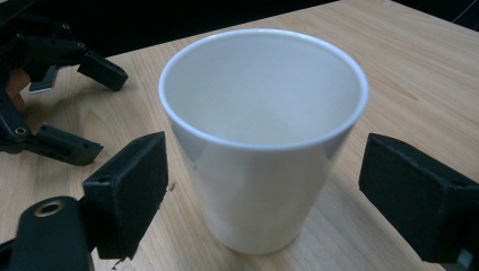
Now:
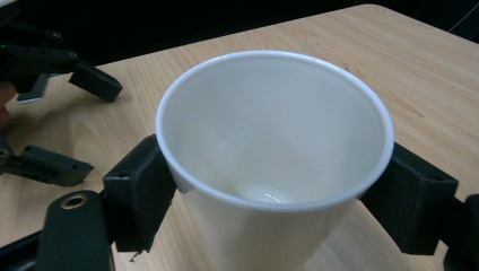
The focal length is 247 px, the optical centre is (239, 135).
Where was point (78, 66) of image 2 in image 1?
[86, 55]
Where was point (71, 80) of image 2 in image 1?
[80, 70]
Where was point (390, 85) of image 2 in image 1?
[385, 71]
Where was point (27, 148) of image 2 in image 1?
[43, 127]
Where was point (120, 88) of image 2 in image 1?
[126, 77]
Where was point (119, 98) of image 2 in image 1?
[124, 87]
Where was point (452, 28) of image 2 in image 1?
[455, 19]
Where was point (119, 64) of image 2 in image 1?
[124, 56]
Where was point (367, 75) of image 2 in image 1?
[364, 61]
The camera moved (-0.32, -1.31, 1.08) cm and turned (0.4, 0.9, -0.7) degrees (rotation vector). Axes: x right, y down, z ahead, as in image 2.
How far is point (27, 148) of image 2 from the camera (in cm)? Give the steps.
In image 1: (43, 127)
Lens distortion: small
Without the rotation = (43, 127) rotated by (-0.4, -0.9, 0.7) degrees = (37, 126)
Shift in y = 126 - 148 = -22 px
Pixels from centre = 126 - 135 = -9 px
Depth = (focal length × move down - pixels from centre × move ahead) / shift = (247 × (-1.31) - (-9) × 1.08) / (-22) = (-323.57 - (-9.72)) / (-22) = -313.85 / (-22) = 14.3 cm
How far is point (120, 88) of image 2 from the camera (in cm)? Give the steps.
In image 1: (126, 77)
Lens distortion: small
Without the rotation = (126, 77) rotated by (-0.4, -0.9, 0.7) degrees = (122, 77)
Shift in y = 77 - 88 = -11 px
Pixels from centre = 77 - 135 = -58 px
Depth = (focal length × move down - pixels from centre × move ahead) / shift = (247 × (-1.31) - (-58) × 1.08) / (-11) = (-323.57 - (-62.64)) / (-11) = -260.93 / (-11) = 23.7 cm
